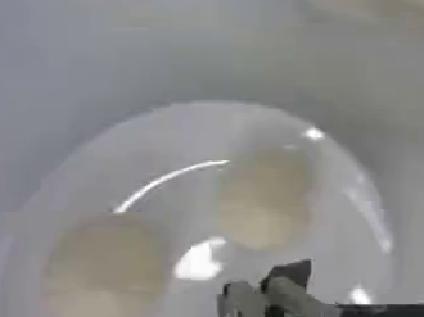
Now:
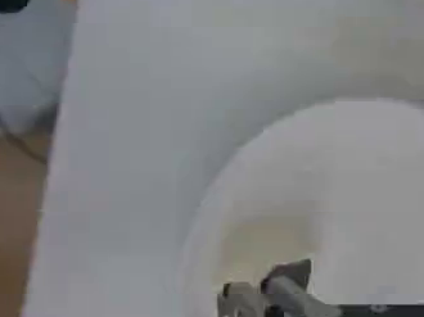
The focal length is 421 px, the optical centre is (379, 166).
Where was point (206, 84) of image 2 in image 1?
[62, 62]
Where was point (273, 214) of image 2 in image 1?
[126, 215]
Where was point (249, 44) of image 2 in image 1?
[122, 26]
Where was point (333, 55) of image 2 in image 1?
[219, 51]
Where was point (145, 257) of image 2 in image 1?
out of view
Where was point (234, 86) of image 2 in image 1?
[97, 70]
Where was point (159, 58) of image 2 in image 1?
[4, 25]
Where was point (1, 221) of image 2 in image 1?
out of view
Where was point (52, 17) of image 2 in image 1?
out of view
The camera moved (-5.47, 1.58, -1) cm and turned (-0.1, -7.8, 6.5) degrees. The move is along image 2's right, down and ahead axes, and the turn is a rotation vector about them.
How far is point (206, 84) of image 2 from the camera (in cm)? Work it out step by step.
Same point in image 1: (62, 62)
Lens distortion: too large to triangulate
Depth: about 34.9 cm
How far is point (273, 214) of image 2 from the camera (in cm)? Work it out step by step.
Same point in image 1: (126, 215)
Lens distortion: small
Corrected for the turn = (126, 215) rotated by (0.1, 7.8, -6.5) degrees = (205, 234)
Parallax in x = 205 - 273 = -68 px
Pixels from centre = 205 - 379 = -174 px
Depth = (focal length * move right - pixels from centre * move ahead) / parallax = (421 * (-5.47) - (-174) * (-1)) / (-68) = (-2302.87 - 174) / (-68) = -2476.87 / (-68) = 36.4 cm
